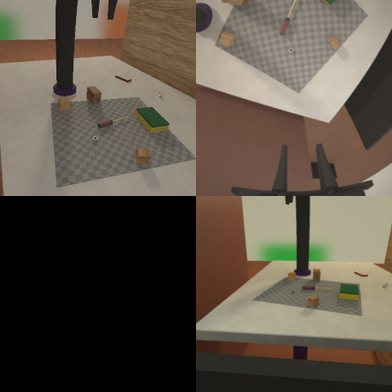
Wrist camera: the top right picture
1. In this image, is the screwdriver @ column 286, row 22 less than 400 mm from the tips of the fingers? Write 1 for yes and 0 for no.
1
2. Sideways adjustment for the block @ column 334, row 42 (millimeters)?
Estimate: 110 mm to the right.
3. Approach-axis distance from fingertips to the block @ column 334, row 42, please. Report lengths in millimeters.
Roughly 269 mm ahead of the tips.
